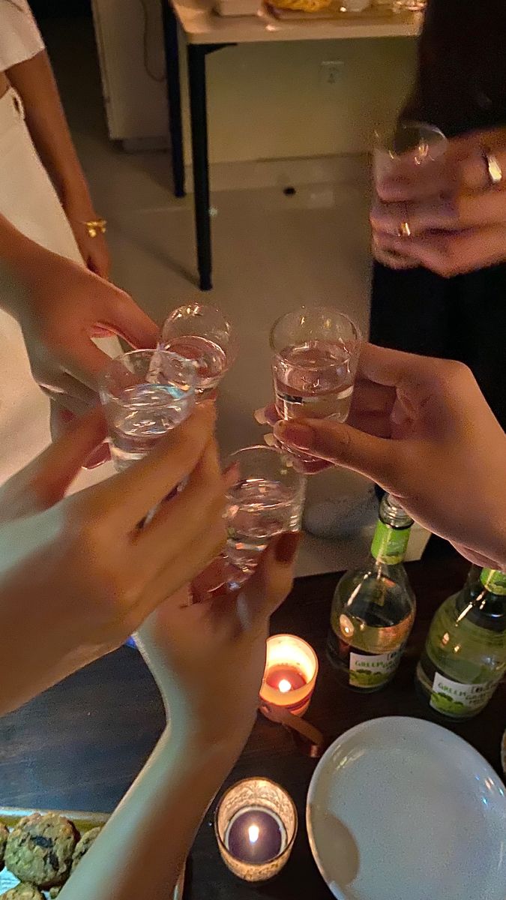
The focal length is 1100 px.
I'm wondering how far the green glass bottle at (374, 607) is from the tealight candle at (255, 828). Reply in plain English. The tealight candle at (255, 828) and the green glass bottle at (374, 607) sit about 8.2 inches from each other.
Does the tealight candle at (255, 828) stretch wider than 4.8 inches? Yes or no? no
Can I get the width of the green glass bottle at (374, 607)? Reply in plain English. A gripper closing on the green glass bottle at (374, 607) needs an opening of about 2.7 inches.
what depth is the tealight candle at (255, 828) at
Reply in plain English. The camera sees the tealight candle at (255, 828) at a depth of 33.4 inches.
